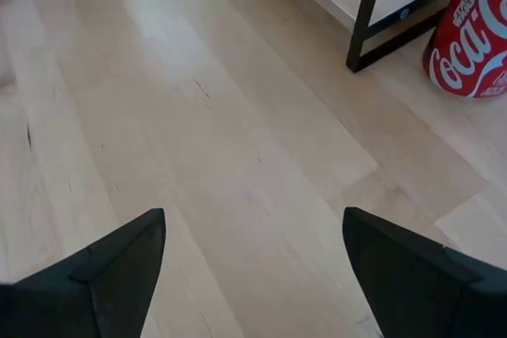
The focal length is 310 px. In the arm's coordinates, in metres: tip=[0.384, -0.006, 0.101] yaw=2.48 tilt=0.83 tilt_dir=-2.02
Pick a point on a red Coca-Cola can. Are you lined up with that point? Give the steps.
Red Coca-Cola can: pixel (480, 47)
Where the gripper would land if it went straight down: (278, 263)
Offset right in the image ≈ 0.136 m
Offset up in the image ≈ 0.117 m
Image right, in the arm's axes = (cos(yaw), sin(yaw)) = (cos(2.48), sin(2.48)) = (-0.789, 0.614)
Image up, in the arm's axes = (-sin(yaw), cos(yaw)) = (-0.614, -0.789)
Move = offset right × image right + offset up × image up = 0.136 × (-0.789, 0.614) + 0.117 × (-0.614, -0.789) = (-0.179, -0.009) m
Target = tip + move = (0.384, -0.006) + (-0.179, -0.009) = (0.205, -0.015) m
Distance to move = √((-0.179)² + (-0.009)²) = 0.179 m
Lined up (within 0.02 m)? 0.179 ≥ 0.02, so no
